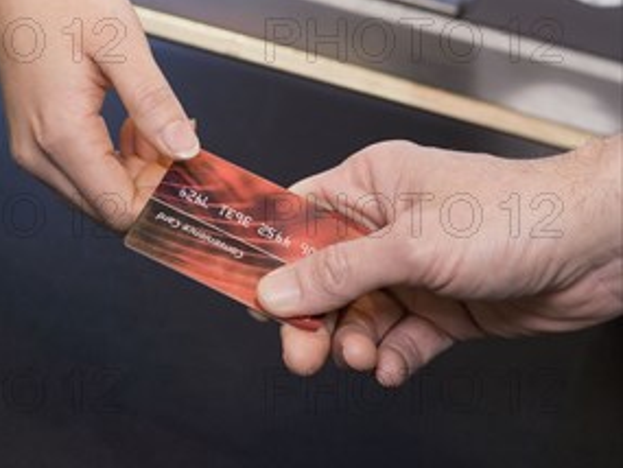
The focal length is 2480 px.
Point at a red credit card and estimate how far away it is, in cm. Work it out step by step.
Pixel: (232, 228)
Edge pixels: (140, 213), (363, 235)
Apparent size = sqrt((363 - 140)^2 + (235 - 213)^2) = 224 px
Actual size ≈ 7.6 cm
Distance = focal length * actual size / apparent size = 2480 * 7.6 / 224 = 84.1 cm
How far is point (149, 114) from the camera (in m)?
0.846
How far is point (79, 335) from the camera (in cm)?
86.8
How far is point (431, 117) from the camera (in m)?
0.953
